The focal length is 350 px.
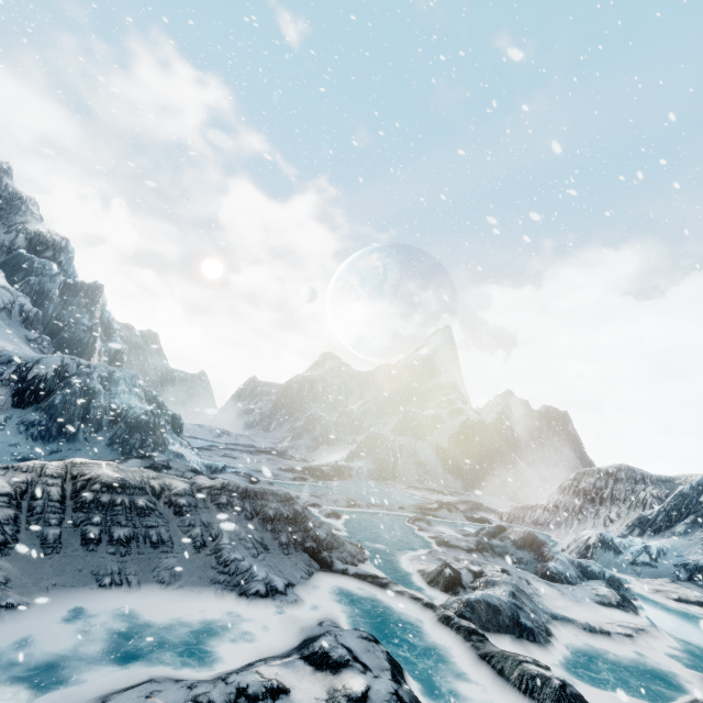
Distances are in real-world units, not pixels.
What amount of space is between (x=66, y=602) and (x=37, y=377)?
16593 millimetres

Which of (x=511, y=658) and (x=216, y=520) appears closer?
(x=511, y=658)

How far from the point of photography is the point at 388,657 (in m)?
4.93

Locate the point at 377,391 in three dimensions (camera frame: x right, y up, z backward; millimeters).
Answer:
(5237, -8134, -71312)

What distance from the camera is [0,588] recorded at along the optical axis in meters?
5.09

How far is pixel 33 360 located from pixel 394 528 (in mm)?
19967

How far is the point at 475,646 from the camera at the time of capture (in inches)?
240

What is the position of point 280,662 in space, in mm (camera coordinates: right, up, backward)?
(-902, -3966, -4477)

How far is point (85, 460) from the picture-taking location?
8539 millimetres

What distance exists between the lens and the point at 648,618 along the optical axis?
9711mm

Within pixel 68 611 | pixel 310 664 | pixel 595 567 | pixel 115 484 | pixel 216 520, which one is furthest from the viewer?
pixel 595 567

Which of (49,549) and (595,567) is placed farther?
(595,567)

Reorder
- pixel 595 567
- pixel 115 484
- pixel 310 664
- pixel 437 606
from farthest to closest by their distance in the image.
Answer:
pixel 595 567, pixel 115 484, pixel 437 606, pixel 310 664

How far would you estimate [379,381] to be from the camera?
254ft

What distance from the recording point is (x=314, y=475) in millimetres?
30031

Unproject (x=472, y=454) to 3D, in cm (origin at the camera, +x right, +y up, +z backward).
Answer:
(1620, -1371, -4691)

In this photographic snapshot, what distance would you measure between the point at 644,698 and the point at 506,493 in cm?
4113

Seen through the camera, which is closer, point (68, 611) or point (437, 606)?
point (68, 611)

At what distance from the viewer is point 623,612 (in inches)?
373

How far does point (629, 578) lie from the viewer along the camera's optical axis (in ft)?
45.6

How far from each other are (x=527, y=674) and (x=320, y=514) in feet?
36.4

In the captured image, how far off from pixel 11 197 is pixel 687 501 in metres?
58.1

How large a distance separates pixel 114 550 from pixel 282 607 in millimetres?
3364
